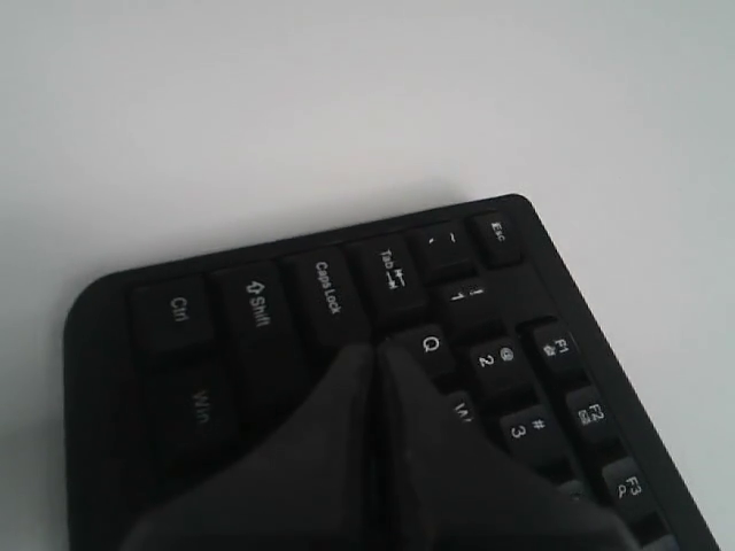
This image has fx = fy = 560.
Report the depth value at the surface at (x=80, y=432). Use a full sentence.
The distance between the lens and the surface at (x=80, y=432) is 12.6 cm.
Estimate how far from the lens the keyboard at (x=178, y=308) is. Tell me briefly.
The keyboard at (x=178, y=308) sits 13.9 cm from the camera.
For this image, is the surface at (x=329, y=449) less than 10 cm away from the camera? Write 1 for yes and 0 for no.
1
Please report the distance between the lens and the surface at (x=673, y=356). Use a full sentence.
The camera is separated from the surface at (x=673, y=356) by 19.2 cm.
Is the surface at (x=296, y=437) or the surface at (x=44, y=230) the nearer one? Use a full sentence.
Looking at the surface at (x=296, y=437) and the surface at (x=44, y=230), what sits nearer the lens is the surface at (x=296, y=437).
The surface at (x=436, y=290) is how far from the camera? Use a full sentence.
The surface at (x=436, y=290) appears at a camera distance of 15.7 cm.
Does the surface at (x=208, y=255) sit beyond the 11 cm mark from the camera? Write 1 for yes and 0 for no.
1
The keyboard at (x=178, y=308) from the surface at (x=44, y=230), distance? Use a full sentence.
The surface at (x=44, y=230) lies at a distance from the keyboard at (x=178, y=308) of about 5.1 cm.
